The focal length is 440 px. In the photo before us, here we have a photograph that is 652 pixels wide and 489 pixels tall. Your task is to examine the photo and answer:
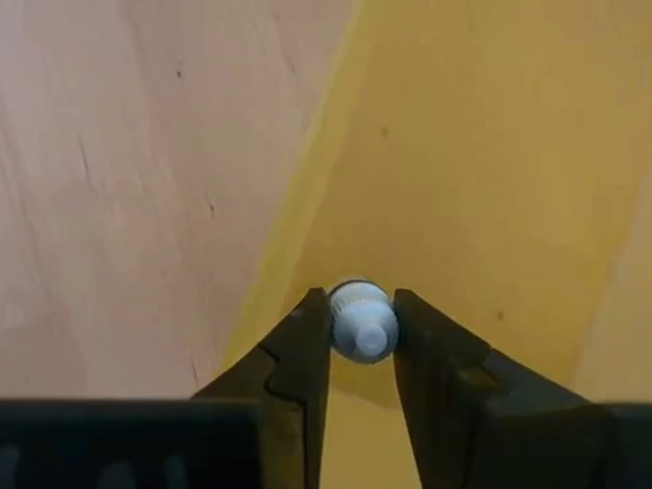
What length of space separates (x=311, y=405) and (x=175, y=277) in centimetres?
9.4

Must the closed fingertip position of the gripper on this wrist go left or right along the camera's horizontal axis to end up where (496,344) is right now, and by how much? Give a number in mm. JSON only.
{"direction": "right", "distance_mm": 50}

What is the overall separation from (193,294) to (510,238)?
4.33 inches

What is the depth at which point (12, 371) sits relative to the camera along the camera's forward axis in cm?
14.4

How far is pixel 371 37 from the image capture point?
5.77 inches

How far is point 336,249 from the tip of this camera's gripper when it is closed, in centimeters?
4.3

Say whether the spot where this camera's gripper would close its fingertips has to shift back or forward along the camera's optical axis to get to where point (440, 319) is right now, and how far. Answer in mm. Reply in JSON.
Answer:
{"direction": "back", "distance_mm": 24}

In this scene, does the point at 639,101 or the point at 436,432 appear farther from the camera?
the point at 639,101

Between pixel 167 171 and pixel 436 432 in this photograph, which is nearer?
pixel 436 432

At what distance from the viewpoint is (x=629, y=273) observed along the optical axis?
0.509 ft

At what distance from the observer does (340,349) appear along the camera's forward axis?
0.305 ft

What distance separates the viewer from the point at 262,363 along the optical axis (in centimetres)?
6.7

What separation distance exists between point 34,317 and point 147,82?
0.086m

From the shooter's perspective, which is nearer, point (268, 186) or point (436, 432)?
point (436, 432)

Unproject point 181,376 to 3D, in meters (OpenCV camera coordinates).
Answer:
(-0.049, 0.045, 0.147)

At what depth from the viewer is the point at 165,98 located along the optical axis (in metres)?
0.143

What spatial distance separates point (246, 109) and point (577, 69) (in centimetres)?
11.5

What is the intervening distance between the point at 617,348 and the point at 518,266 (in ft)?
0.156

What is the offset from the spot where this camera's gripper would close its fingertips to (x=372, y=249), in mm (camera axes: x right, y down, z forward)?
(6, -17, 40)

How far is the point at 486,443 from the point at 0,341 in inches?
6.08

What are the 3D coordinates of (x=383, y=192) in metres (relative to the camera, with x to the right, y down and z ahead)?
(0.020, -0.018, 0.149)

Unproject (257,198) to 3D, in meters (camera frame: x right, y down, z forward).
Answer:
(-0.023, -0.015, 0.146)

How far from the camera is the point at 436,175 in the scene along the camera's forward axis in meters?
0.150

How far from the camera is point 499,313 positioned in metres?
0.153

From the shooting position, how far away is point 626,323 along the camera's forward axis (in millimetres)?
156
